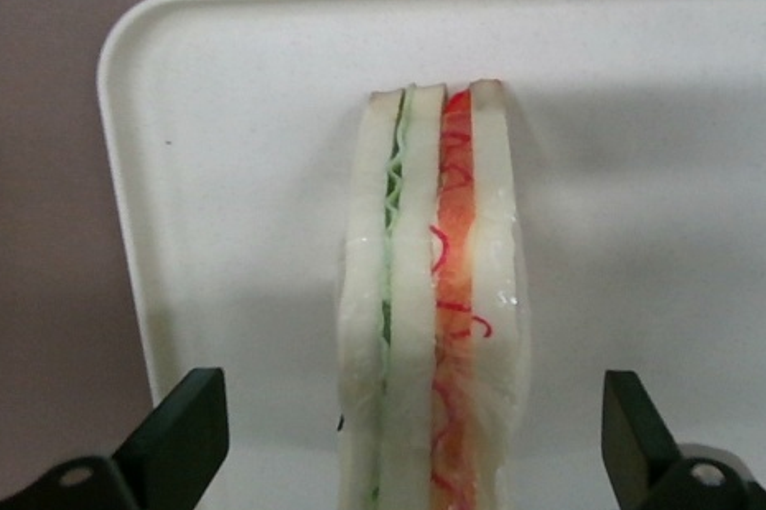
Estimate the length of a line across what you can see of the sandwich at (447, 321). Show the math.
Actual size ≈ 5.0 cm
Opposite edges: (338, 318), (529, 324)
Size in pixels = √((529 − 338)² + (324 − 318)²) = 191 px
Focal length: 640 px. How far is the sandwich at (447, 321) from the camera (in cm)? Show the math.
Distance from the camera = focal length × actual size / size in pixels = 640 × 5.0 / 191 = 16.8 cm
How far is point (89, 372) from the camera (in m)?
0.26
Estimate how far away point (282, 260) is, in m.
0.24
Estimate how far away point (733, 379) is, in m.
0.25
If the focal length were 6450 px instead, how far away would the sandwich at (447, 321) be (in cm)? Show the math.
Distance from the camera = focal length × actual size / size in pixels = 6450 × 5.0 / 191 = 168.8 cm
